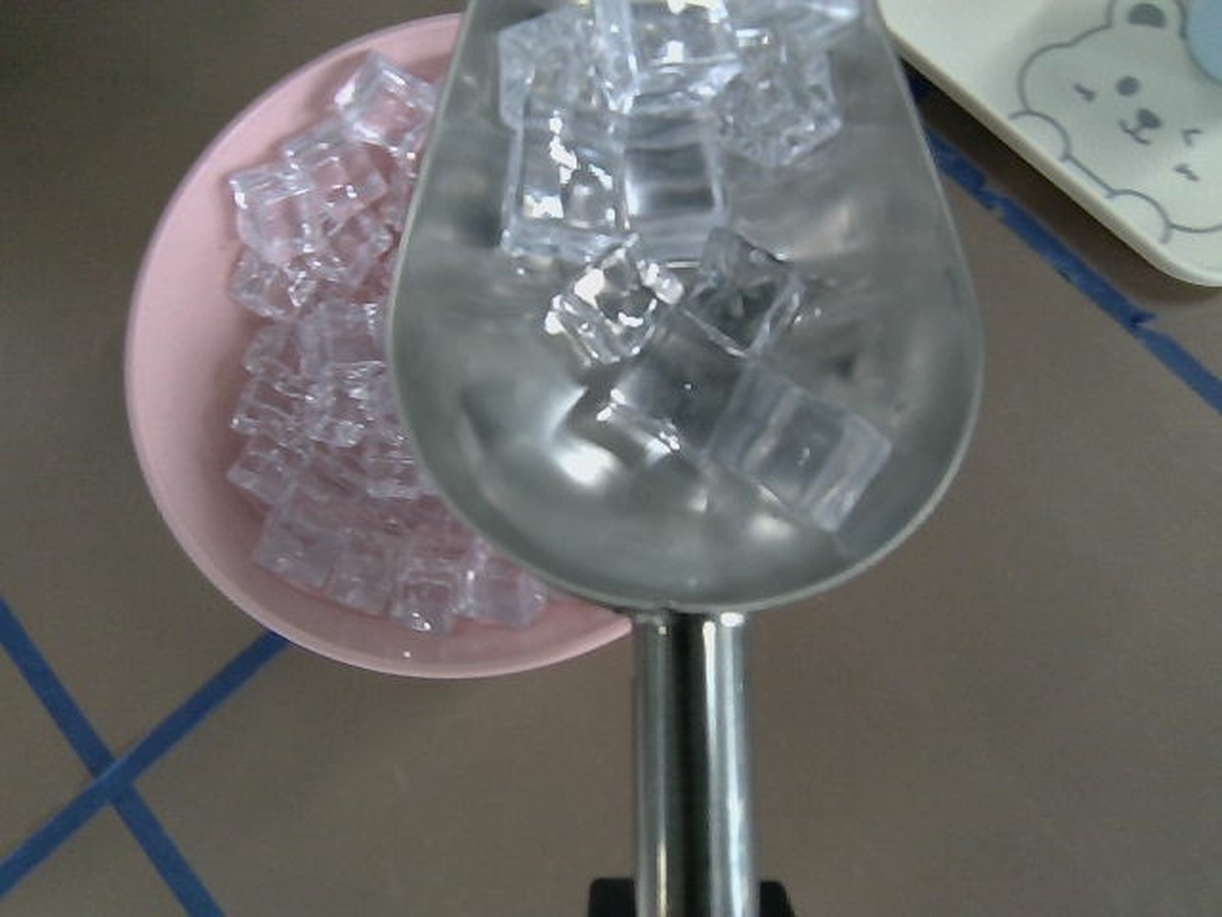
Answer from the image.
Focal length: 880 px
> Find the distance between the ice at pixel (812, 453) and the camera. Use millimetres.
About 146 millimetres.
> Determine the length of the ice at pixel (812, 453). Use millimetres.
About 26 millimetres.
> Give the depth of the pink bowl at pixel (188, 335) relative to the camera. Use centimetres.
About 28.3 centimetres.
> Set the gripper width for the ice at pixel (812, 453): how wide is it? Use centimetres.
About 1.7 centimetres.
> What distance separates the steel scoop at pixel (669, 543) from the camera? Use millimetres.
About 139 millimetres.
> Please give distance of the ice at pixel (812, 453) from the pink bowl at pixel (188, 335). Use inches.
About 8.7 inches.
